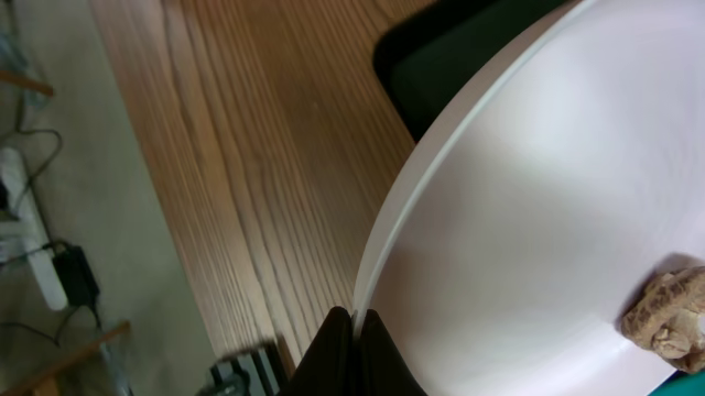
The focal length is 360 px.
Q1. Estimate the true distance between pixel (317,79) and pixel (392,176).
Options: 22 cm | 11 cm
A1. 11 cm

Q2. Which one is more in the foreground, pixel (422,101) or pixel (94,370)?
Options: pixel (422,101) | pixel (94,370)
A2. pixel (422,101)

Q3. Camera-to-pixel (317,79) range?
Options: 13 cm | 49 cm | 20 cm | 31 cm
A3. 31 cm

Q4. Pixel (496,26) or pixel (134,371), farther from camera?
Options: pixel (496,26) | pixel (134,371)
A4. pixel (134,371)

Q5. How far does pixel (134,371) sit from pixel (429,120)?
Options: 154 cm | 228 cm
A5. 154 cm

